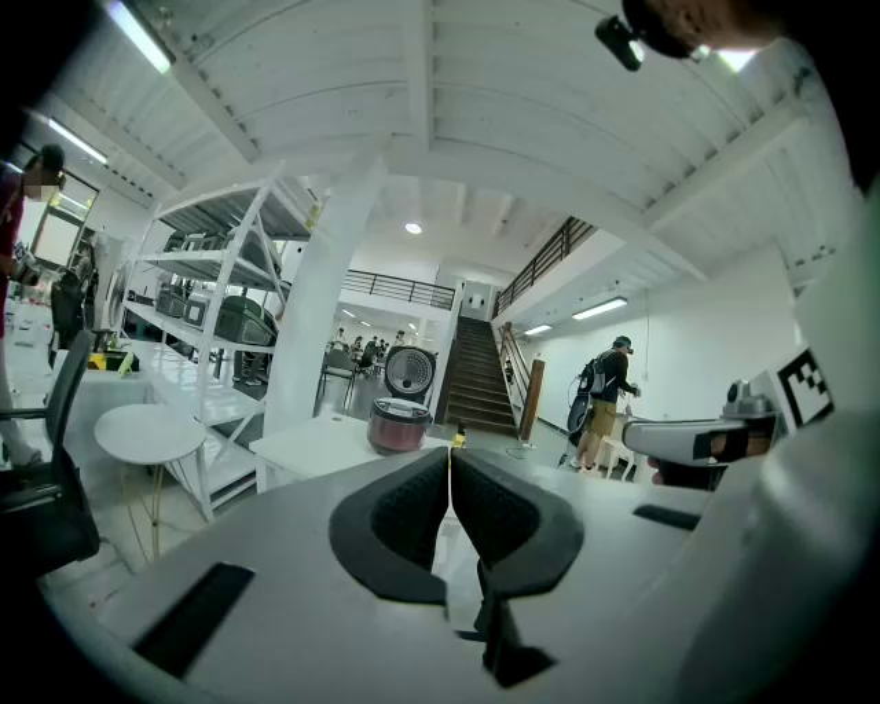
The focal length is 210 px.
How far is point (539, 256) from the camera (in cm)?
399.6
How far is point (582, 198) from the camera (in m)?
1.240
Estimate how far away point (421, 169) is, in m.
1.344
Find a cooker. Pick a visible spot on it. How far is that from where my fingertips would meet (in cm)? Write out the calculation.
Where the fingertips would meet: pixel (459, 443), depth ~ 11.0 cm
Cooker: pixel (400, 426), depth ~ 71.9 cm
Forward = object depth - fingertip depth = 71.9 - 11.0 = 60.9 cm
Right of the fingertips ~ -16.9 cm
Down from the fingertips ~ 23.3 cm
Distance = sqrt(forward**2 + right**2 + down**2) = sqrt(60.9**2 + (-16.9)**2 + 23.3**2) = 67.4 cm
